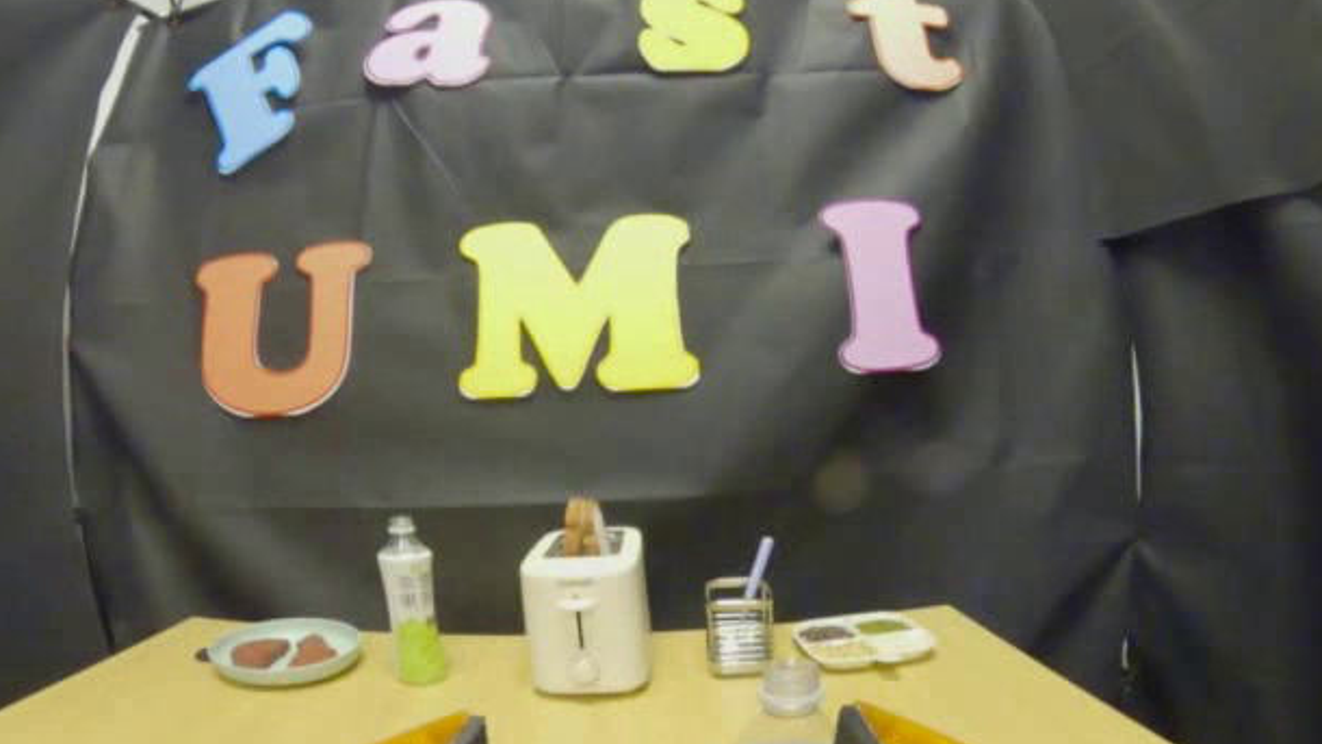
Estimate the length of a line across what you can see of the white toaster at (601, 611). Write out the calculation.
Actual size: about 12.0 cm
Edge pixels: (525, 617), (646, 608)
Size in the image = sqrt((646 - 525)^2 + (617 - 608)^2) = 121 px
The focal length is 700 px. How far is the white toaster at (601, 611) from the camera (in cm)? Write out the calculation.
Distance = focal length * actual size / size in the image = 700 * 12.0 / 121 = 69.4 cm
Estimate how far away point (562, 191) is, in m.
0.988
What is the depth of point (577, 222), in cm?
98.8
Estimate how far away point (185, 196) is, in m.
0.934
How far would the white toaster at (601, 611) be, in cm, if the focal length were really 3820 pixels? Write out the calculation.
Distance = focal length * actual size / size in the image = 3820 * 12.0 / 121 = 378.8 cm
